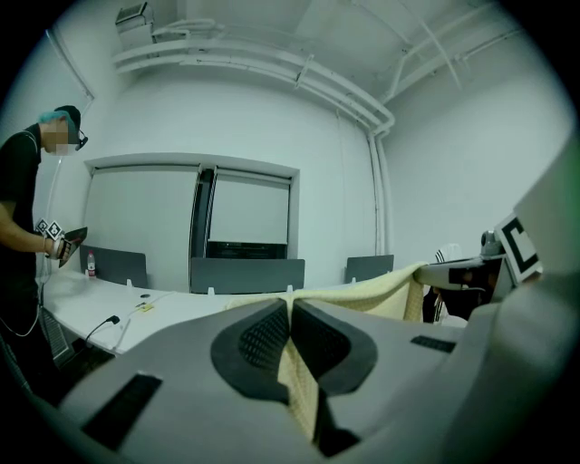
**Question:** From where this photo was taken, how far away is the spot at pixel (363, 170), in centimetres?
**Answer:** It's about 146.1 centimetres away.

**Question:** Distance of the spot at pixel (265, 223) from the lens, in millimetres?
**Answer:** Somewhere near 1190 millimetres.

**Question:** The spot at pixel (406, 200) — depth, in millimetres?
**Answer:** Estimated at 1350 millimetres.

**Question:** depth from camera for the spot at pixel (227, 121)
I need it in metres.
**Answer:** I'd say 0.931 metres.

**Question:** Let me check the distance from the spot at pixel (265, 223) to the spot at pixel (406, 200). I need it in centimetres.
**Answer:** Close to 166.9 centimetres.

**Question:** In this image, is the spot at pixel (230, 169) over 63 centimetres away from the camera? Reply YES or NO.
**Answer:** YES

